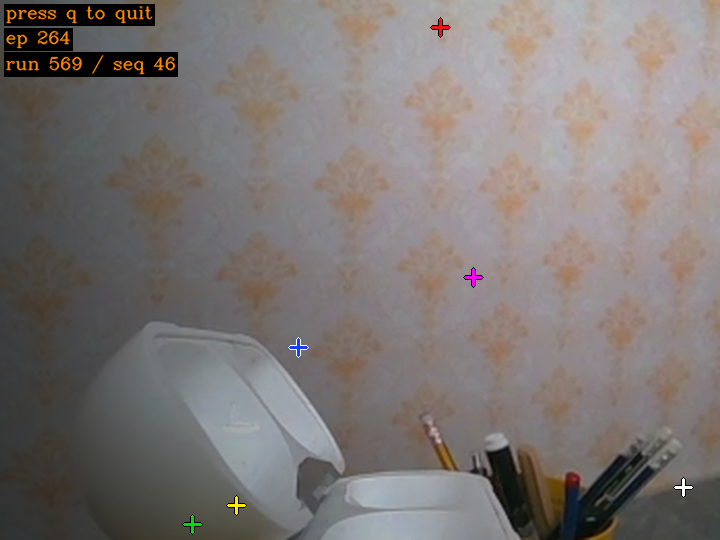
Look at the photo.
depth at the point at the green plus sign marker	0.060 metres
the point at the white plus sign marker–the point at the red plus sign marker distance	0.490 metres
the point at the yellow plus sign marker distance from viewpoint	0.060 metres
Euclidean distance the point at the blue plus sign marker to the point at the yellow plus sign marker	0.543 metres
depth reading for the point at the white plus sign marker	0.762 metres
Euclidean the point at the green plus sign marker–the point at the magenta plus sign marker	0.611 metres
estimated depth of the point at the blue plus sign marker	0.600 metres
